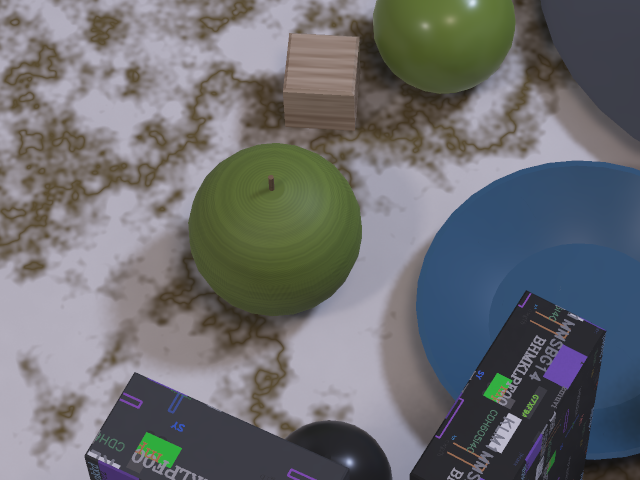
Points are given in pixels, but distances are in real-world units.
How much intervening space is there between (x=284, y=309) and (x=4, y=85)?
209 millimetres

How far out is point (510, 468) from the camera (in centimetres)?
93.9

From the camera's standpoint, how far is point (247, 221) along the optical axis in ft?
3.675

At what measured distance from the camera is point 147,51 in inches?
49.38

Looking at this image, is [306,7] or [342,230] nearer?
[342,230]

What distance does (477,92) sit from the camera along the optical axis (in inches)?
48.70

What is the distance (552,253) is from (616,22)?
0.445ft

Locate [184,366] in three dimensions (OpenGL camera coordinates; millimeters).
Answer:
(-64, -60, -1165)

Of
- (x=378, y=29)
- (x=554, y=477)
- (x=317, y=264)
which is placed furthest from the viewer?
(x=378, y=29)

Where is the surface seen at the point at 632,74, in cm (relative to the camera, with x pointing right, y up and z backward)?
(15.6, 8.2, -122.6)

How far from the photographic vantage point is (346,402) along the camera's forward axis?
3.785 feet

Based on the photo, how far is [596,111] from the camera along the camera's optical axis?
4.034 feet

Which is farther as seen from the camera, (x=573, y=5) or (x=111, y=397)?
(x=573, y=5)

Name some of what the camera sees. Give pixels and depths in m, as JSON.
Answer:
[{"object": "cube", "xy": [321, 81], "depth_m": 1.201}]

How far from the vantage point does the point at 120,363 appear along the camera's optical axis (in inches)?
45.94

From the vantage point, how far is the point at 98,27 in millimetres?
1262

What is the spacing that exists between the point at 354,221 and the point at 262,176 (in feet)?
0.160

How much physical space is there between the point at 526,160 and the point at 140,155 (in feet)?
0.628
